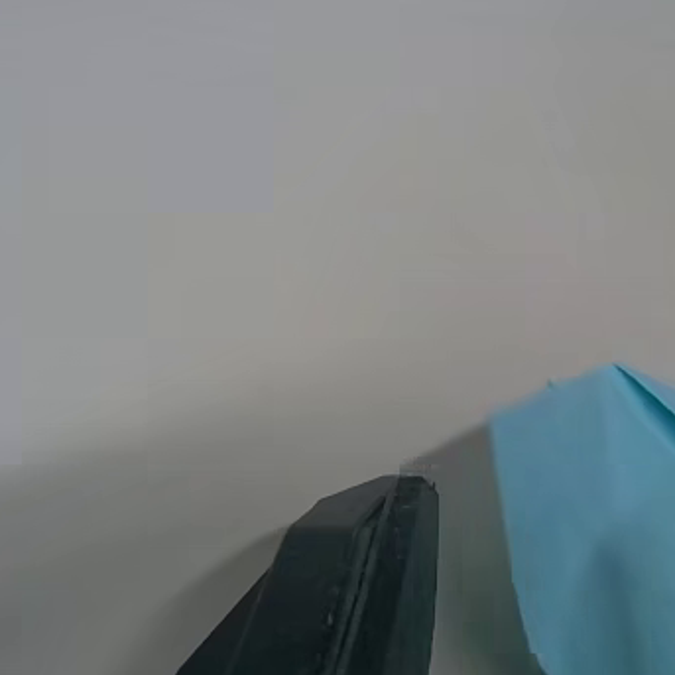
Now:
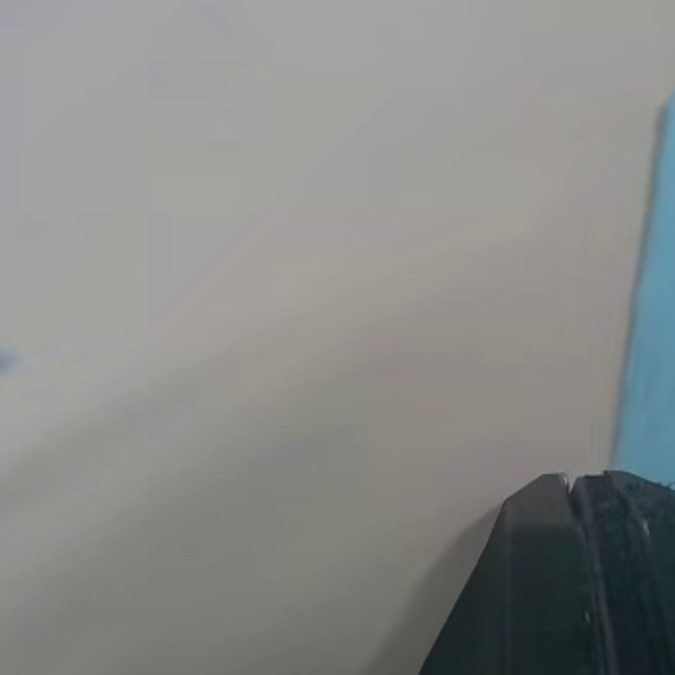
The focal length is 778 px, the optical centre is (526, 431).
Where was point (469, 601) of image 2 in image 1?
on the gripper
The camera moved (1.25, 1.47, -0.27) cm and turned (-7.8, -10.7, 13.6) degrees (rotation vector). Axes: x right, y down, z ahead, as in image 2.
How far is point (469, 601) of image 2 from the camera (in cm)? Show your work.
Match in image 1: it moves with the camera, so can't triangulate
Depth ~ 6.9 cm
